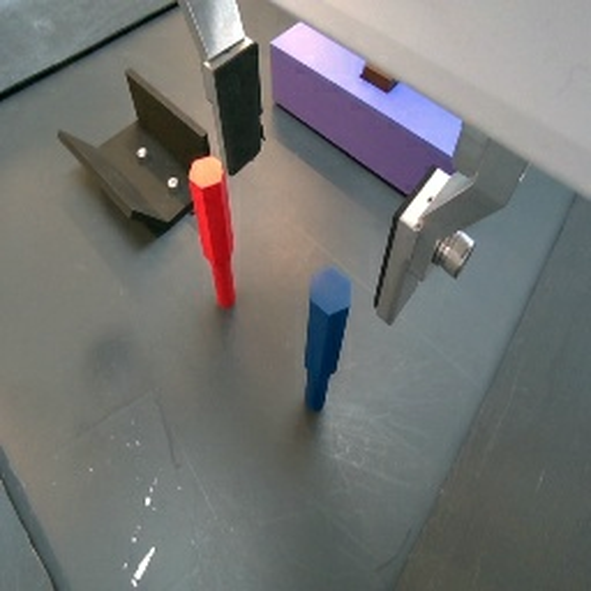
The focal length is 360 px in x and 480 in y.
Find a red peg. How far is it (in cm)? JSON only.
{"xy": [208, 185], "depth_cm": 21.4}
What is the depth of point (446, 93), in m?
0.067
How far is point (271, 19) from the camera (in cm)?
51.5
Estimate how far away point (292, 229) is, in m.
0.335
